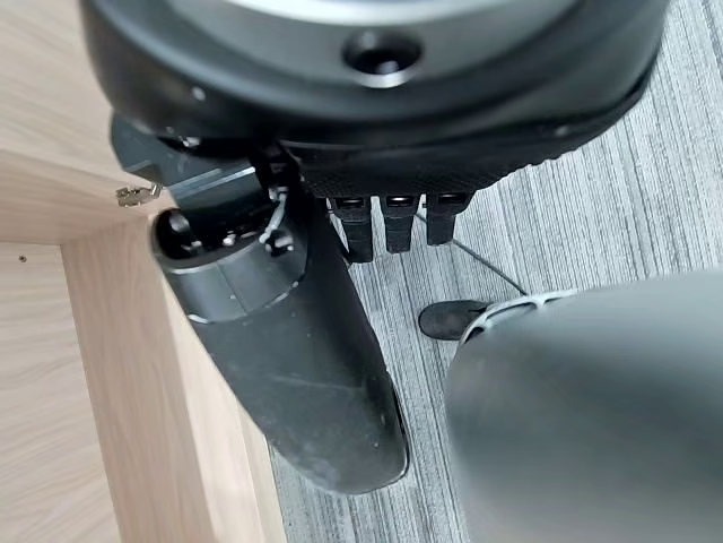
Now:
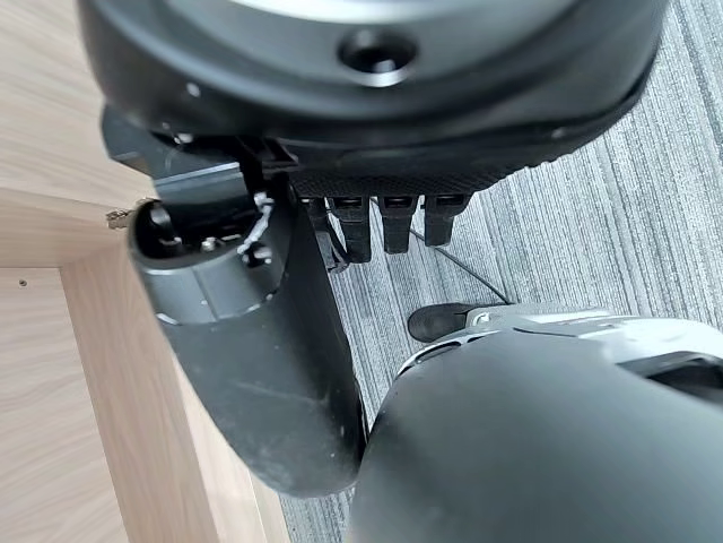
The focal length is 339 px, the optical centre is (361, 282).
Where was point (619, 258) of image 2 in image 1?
[637, 262]
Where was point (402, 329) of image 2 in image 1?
[413, 325]
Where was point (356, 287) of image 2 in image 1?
[367, 280]
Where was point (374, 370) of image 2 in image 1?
hidden
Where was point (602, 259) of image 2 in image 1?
[620, 262]
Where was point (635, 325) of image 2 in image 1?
out of view
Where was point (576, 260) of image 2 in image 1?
[594, 262]
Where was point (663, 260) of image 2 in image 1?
[681, 266]
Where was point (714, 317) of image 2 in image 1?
out of view
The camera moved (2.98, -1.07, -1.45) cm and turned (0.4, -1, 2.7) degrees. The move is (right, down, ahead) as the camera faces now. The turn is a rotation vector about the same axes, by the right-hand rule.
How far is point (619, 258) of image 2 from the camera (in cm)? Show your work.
Same point in image 1: (637, 262)
Lens distortion: small
Without the rotation = (637, 262) rotated by (-0.4, 1, -2.7) degrees = (646, 251)
Disparity in x = 646 − 619 = 27 px
Pixels from centre = 646 − 361 = 285 px
Depth = (focal length × move right − pixels from centre × move ahead) ÷ disparity = (339 × 2.98 − 285 × (-1.45)) ÷ 27 = (1010.22 − (-413.25)) ÷ 27 = 1423.47 ÷ 27 = 52.7 cm
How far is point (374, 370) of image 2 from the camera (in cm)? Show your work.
Same point in image 1: hidden, so can't triangulate
Depth by eye ≈ 62.8 cm
